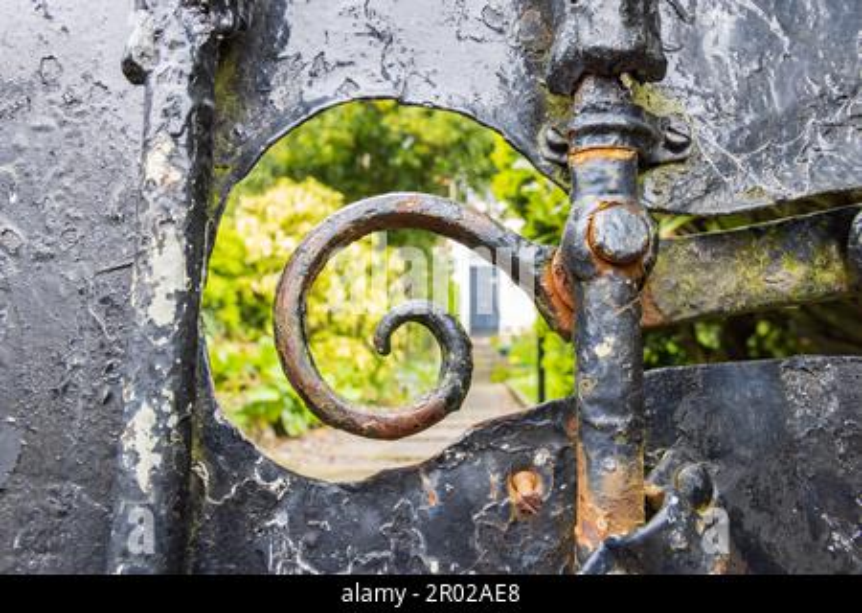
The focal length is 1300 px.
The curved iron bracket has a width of 9.0 cm.
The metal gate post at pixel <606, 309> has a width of 2.5 cm.
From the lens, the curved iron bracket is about 53.8 cm away.
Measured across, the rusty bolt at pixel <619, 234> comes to 2.3 cm.
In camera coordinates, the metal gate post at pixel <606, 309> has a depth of 48.7 cm.
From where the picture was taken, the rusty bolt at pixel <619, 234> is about 48.5 cm away.
